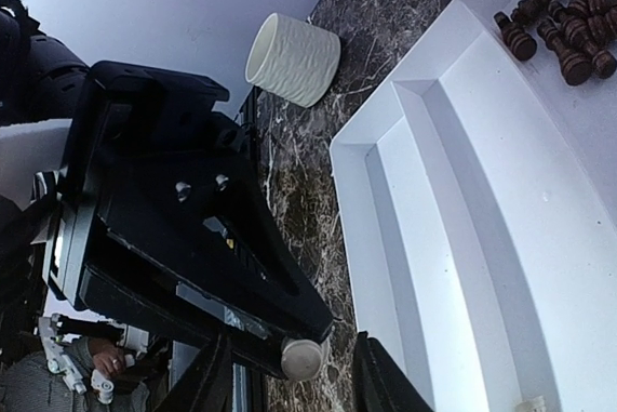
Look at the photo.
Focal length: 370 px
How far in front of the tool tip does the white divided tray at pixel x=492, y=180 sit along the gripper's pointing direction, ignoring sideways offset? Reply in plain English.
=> About 11.5 cm.
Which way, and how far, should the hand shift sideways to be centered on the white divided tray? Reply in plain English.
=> About 11.9 cm to the right, I think.
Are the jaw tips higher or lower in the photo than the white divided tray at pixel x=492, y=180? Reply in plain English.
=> The jaw tips are lower in the photo.
